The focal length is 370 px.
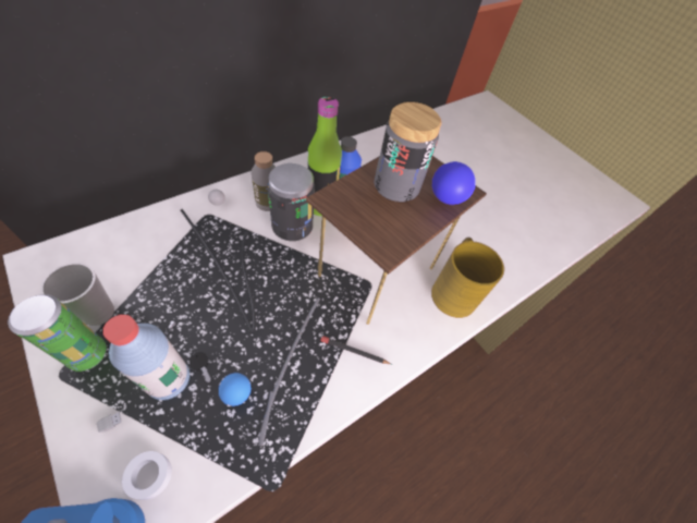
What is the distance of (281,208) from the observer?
622mm

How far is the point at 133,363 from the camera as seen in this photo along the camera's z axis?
0.411 metres

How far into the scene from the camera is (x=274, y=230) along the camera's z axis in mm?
686

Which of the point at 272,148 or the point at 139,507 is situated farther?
the point at 272,148

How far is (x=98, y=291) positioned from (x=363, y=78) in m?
0.800

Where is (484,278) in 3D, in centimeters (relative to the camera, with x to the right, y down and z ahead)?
(23.4, 2.9, 63.5)

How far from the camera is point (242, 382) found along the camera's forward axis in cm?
50.2

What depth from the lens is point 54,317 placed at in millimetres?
432

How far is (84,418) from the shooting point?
0.493 meters

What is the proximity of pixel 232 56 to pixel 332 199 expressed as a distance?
0.460 m

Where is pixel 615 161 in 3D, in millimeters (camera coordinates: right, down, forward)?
(647, -241, 890)

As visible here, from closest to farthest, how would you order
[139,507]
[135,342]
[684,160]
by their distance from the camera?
[135,342] → [139,507] → [684,160]

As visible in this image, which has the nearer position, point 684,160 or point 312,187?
point 312,187

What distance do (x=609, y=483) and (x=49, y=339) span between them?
5.901 feet

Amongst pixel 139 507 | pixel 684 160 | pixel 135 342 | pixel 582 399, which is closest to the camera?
pixel 135 342

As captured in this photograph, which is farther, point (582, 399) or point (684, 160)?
point (582, 399)

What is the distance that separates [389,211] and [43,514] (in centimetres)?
47.4

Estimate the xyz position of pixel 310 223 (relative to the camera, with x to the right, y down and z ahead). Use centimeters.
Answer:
(-7.0, -7.0, 68.5)

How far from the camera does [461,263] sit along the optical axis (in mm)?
647

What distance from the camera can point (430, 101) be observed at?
121.5cm

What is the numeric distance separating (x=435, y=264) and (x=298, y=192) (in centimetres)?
28.0

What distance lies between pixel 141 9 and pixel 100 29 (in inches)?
2.83

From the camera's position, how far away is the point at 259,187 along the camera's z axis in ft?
2.243
